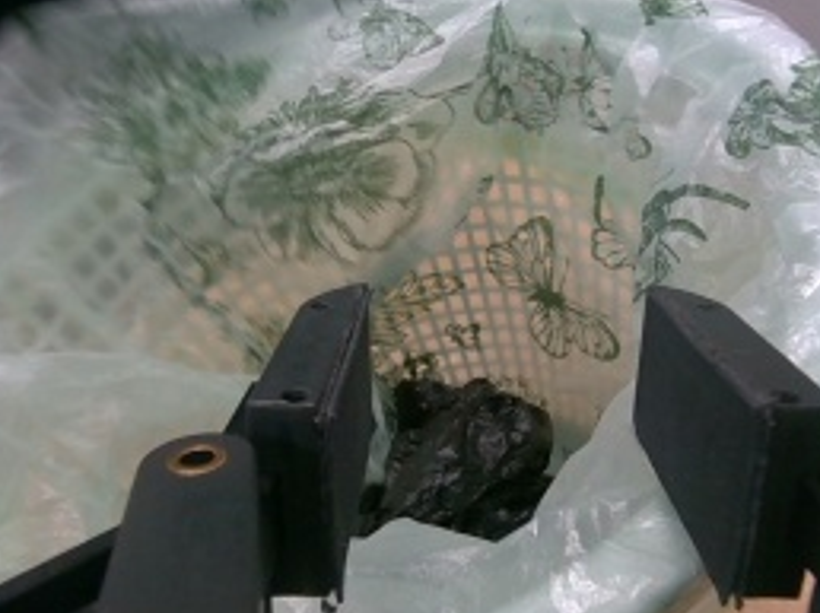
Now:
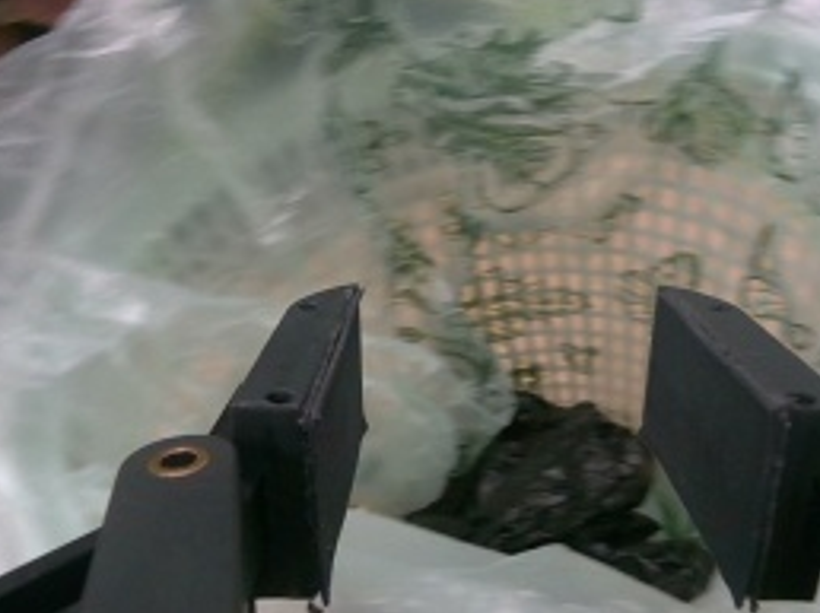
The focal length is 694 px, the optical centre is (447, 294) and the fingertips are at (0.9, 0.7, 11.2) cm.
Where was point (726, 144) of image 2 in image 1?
[547, 108]
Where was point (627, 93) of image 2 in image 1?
[439, 84]
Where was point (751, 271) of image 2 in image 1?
[595, 224]
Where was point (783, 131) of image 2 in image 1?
[591, 86]
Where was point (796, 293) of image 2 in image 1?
[630, 237]
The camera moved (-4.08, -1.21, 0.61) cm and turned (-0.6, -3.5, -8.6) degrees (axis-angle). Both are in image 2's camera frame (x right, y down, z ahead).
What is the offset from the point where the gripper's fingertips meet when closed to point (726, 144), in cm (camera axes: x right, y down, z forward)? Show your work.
In image 1: (547, 108)
Lens distortion: small
With the camera's turn undone = (547, 108) rotated by (0.6, 3.5, 8.6) degrees = (619, 118)
Shift in x = 619 - 726 = -107 px
Pixels from centre = 619 - 447 = 172 px
Depth = (focal length * move right - pixels from centre * move ahead) / shift = (694 * (-4.08) - 172 * 0.61) / (-107) = (-2831.52 - 104.92) / (-107) = -2936.44 / (-107) = 27.4 cm
Right of the camera = (x - centre x) * depth / focal length = (726 - 447) * 27.4 / 694 = 11.0 cm
Down from the camera = (y - centre y) * depth / focal length = (144 - 294) * 27.4 / 694 = -5.9 cm
From the fingertips = (right, down, depth) - fingertips = (11.0, -5.9, 27.4) - (0.9, 0.7, 11.2) = (10.1, -6.6, 16.2) cm
Between the fingers? no
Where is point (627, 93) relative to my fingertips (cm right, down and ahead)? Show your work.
In image 1: (439, 84)
Lens distortion: small
With the camera's turn undone = (439, 84) rotated by (0.6, 3.5, 8.6) degrees = (514, 80)
Shift in x = 514 - 627 = -113 px
Pixels from centre = 514 - 447 = 67 px
Depth = (focal length * move right - pixels from centre * move ahead) / shift = (694 * (-4.08) - 67 * 0.61) / (-113) = (-2831.52 - 40.87) / (-113) = -2872.39 / (-113) = 25.4 cm
Right of the camera = (x - centre x) * depth / focal length = (627 - 447) * 25.4 / 694 = 6.6 cm
Down from the camera = (y - centre y) * depth / focal length = (93 - 294) * 25.4 / 694 = -7.4 cm
From the fingertips = (right, down, depth) - fingertips = (6.6, -7.4, 25.4) - (0.9, 0.7, 11.2) = (5.7, -8.1, 14.2) cm
Between the fingers? no
